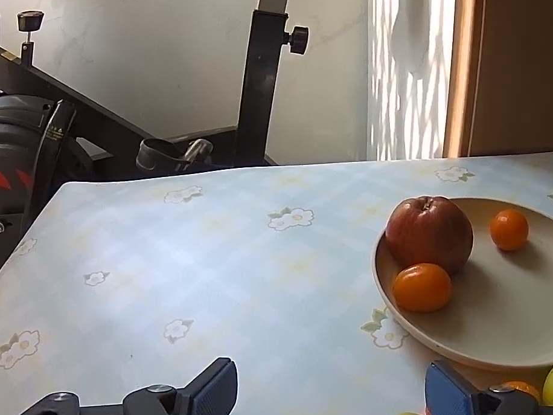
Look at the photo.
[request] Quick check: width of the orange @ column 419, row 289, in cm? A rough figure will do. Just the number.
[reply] 4
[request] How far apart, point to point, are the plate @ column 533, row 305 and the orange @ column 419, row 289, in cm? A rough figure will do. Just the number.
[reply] 10
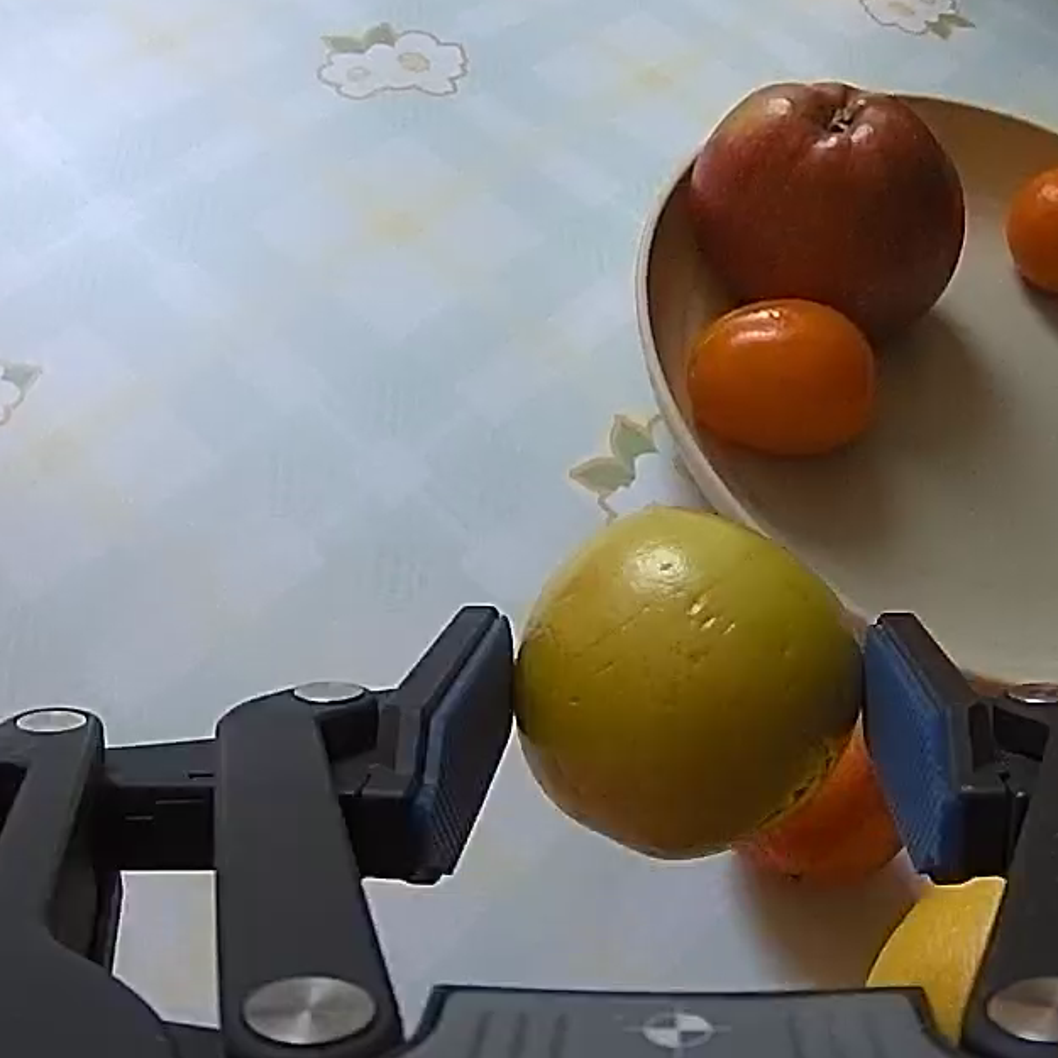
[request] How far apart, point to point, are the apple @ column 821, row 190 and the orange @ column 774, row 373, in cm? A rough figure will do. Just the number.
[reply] 5
